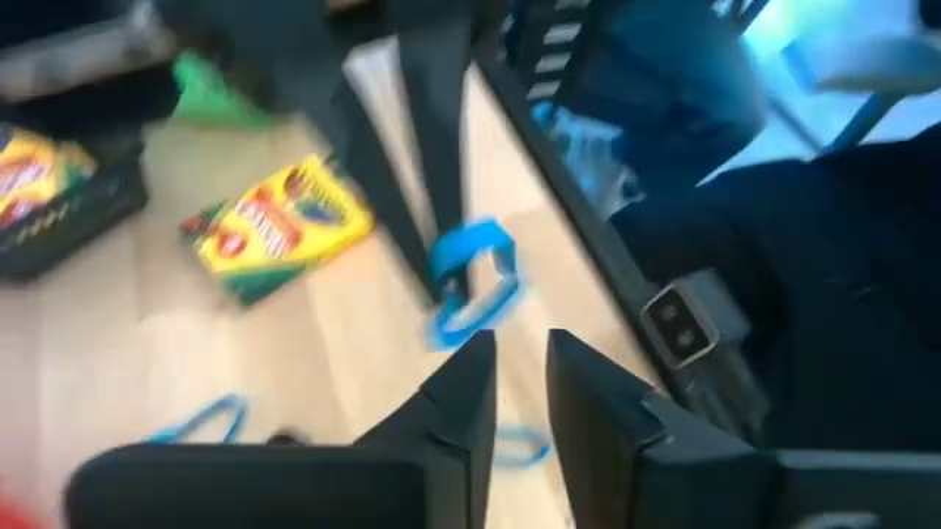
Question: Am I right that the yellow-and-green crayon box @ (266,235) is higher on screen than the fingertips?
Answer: Yes.

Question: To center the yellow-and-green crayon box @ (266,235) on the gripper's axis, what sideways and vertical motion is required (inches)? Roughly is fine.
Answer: The alignment correction needed for the yellow-and-green crayon box @ (266,235) in the gripper frame is 6 inches left and 1 inch down.

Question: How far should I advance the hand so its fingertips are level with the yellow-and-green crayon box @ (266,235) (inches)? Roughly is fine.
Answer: Approx. 8 inches.

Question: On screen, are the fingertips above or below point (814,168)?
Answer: In the frame, the fingertips are below point (814,168).

